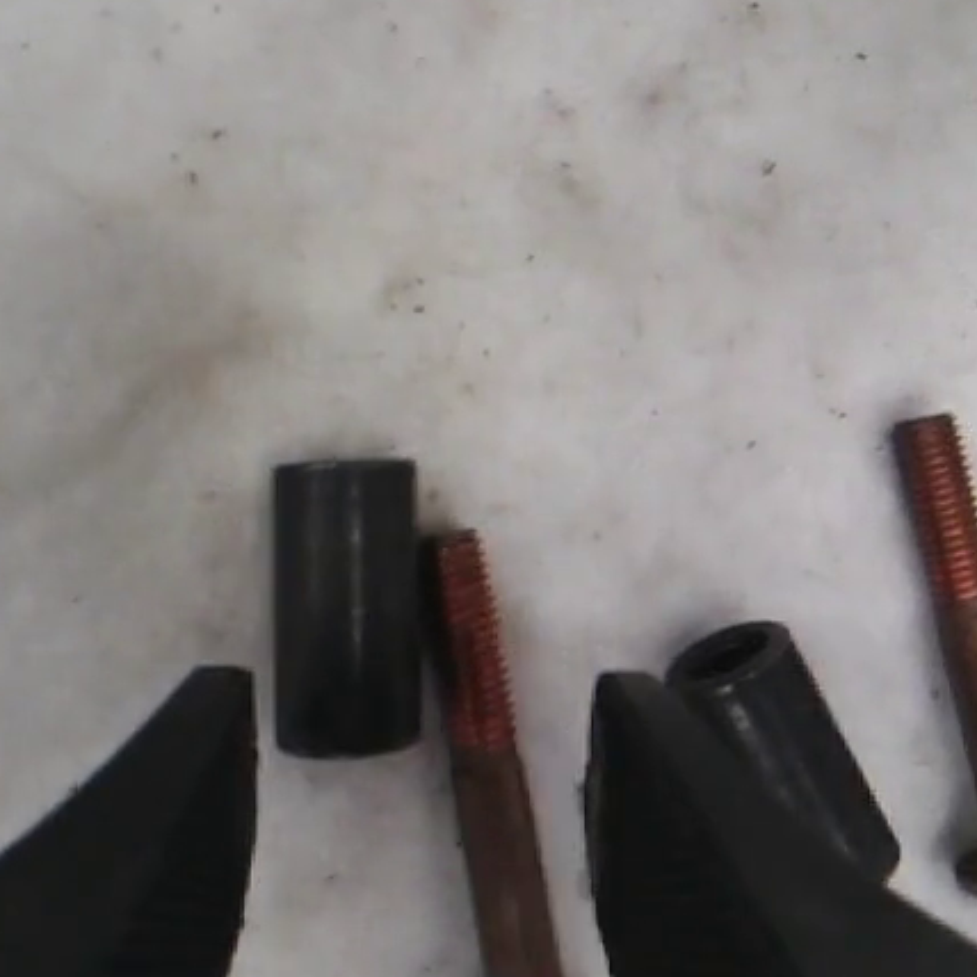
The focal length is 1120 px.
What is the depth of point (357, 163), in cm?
14.8
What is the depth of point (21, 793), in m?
0.132
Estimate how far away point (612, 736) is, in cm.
10.7
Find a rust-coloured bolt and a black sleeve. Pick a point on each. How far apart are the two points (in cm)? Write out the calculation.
Rust-coloured bolt: at (480, 754), depth: about 13.9 cm
Black sleeve: at (343, 606), depth: about 12.9 cm
Gap in the image plane: about 2.6 cm
Depth gap = 13.9 - 12.9 = 1.0 cm
Distance = sqrt(gap in the image plane^2 + depth gap^2) = sqrt(2.6^2 + 1.0^2) = 2.8 cm
